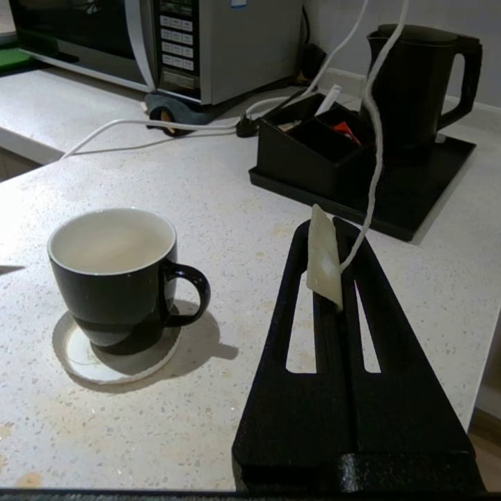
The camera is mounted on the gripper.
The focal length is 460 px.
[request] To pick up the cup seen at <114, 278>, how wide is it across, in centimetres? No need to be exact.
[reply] 9 centimetres
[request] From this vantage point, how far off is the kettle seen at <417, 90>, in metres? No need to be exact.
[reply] 0.67 metres
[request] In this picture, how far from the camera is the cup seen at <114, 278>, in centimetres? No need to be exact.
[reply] 31 centimetres
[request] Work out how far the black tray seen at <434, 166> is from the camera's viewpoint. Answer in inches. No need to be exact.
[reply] 28 inches
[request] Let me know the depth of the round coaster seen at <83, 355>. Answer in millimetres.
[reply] 374 millimetres
